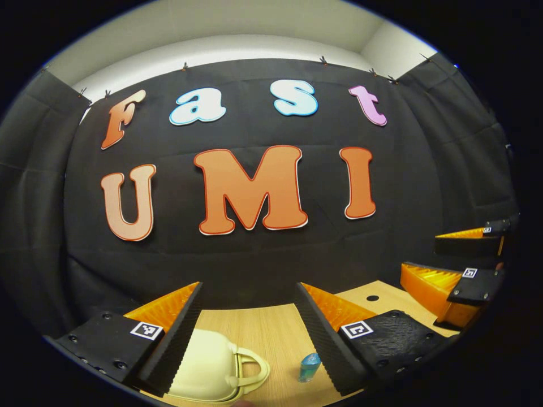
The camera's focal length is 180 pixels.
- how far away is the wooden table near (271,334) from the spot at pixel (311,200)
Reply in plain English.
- Around 0.590 m.
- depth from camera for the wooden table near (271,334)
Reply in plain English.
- 0.485 m.
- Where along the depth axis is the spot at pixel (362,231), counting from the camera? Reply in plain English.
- Estimated at 0.722 m.
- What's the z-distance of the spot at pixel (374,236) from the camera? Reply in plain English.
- That's 0.734 m.
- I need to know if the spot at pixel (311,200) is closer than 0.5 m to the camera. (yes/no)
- no
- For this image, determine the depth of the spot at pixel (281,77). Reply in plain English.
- Depth: 0.692 m.
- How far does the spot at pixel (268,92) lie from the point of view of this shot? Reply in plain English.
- 0.677 m or so.
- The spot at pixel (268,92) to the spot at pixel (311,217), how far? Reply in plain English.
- Around 0.649 m, point to point.
